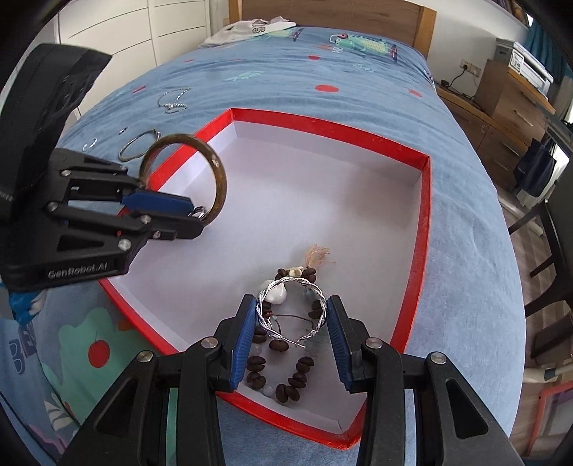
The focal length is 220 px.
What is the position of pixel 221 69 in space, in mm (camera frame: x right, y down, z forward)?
(-190, -473, 434)

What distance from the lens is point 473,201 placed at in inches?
7.29

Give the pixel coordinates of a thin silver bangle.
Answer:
(138, 145)

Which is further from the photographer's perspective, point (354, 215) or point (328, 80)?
point (328, 80)

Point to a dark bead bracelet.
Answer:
[287,391]

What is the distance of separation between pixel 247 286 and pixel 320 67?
1.940 ft

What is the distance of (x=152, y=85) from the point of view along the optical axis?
41.3 centimetres

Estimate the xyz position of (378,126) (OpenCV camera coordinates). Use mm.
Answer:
(114, -154, 243)

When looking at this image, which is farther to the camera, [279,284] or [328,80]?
[328,80]

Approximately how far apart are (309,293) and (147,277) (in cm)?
11.7

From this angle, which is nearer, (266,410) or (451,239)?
(266,410)

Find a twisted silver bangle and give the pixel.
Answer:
(265, 298)

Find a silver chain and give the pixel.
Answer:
(174, 99)

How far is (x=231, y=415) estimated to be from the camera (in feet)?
0.29

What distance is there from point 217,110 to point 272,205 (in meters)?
0.21

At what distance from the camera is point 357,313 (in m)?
0.12

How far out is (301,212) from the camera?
0.545ft

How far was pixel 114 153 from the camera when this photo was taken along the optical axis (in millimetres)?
226

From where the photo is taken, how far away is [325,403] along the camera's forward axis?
0.309 feet

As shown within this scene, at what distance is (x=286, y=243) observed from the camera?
0.15 metres

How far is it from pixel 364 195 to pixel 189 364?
16.8cm

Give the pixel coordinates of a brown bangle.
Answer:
[220, 186]
